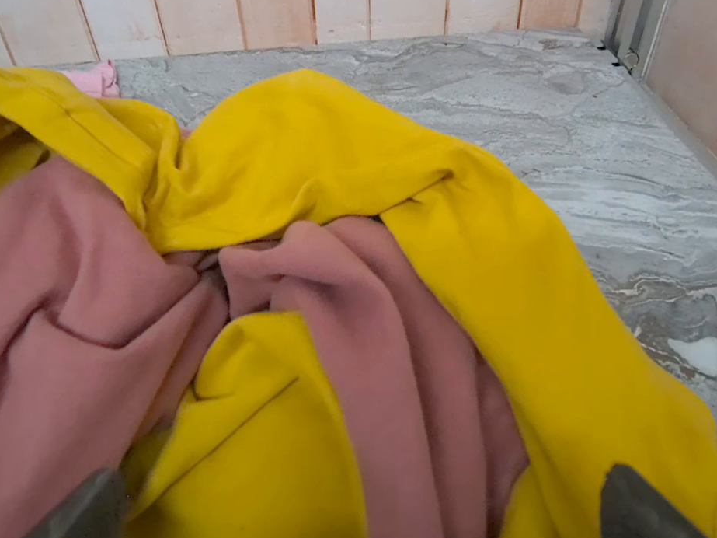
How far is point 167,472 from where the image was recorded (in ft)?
0.55

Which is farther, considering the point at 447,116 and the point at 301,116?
the point at 447,116

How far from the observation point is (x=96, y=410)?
0.509 feet

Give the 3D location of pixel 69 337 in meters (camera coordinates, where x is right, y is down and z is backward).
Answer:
(-0.087, 0.018, -0.161)

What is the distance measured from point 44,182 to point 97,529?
0.15 m

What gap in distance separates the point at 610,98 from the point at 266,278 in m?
0.30

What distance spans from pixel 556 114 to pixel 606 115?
3.3 cm

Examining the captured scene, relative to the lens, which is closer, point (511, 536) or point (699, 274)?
point (511, 536)

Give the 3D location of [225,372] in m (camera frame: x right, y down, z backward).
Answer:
(-0.043, 0.030, -0.174)

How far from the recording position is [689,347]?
22.6cm

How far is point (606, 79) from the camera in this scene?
1.226 ft

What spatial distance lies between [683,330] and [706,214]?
0.08 metres

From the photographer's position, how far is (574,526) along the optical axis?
0.13m

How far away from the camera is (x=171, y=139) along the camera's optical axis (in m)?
0.19

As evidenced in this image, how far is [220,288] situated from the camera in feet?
0.60

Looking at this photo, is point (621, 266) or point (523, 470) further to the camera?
point (621, 266)

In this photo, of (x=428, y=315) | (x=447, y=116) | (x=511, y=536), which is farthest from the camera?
(x=447, y=116)

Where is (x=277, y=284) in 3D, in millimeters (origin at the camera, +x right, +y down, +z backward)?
(-26, 4, -169)

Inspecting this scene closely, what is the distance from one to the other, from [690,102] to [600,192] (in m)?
0.20

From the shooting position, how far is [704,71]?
39.0cm

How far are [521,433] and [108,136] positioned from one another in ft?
0.55

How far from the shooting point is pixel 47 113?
0.18 m

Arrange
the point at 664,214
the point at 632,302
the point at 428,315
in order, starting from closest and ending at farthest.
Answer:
the point at 428,315
the point at 632,302
the point at 664,214
